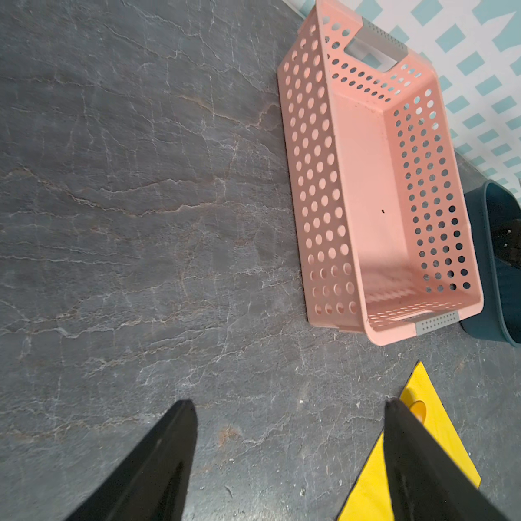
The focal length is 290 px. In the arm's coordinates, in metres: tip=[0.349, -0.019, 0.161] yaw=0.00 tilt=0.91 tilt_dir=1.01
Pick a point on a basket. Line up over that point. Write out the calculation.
Basket: at (388, 259)
Where the gripper would land: (168, 374)
Offset right in the image ≈ 0.262 m
Offset up in the image ≈ 0.116 m
Image right, in the arm's axes = (cos(yaw), sin(yaw)) = (cos(0.00), sin(0.00)) = (1.000, 0.000)
Image up, in the arm's axes = (-sin(yaw), cos(yaw)) = (0.000, 1.000)
Move = offset right × image right + offset up × image up = 0.262 × (1.000, 0.000) + 0.116 × (0.000, 1.000) = (0.262, 0.116) m
Goal = tip + move = (0.349, -0.019) + (0.262, 0.116) = (0.611, 0.097) m
Length of the move = √(0.262² + 0.116²) = 0.287 m
Lined up before moving (within 0.02 m)? 0.287 ≥ 0.02, so no
